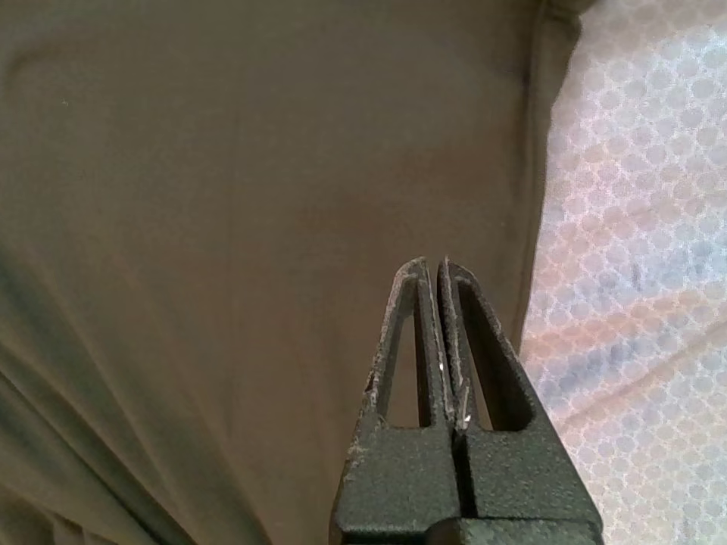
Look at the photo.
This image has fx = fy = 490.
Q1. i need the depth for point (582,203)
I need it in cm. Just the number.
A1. 16.9

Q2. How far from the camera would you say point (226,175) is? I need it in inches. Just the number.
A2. 7.0

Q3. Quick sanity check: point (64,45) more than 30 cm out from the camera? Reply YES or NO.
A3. NO

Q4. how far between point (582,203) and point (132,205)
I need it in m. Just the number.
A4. 0.165

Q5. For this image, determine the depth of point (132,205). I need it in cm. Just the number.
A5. 18.7

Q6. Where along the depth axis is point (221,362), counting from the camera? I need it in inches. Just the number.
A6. 7.7

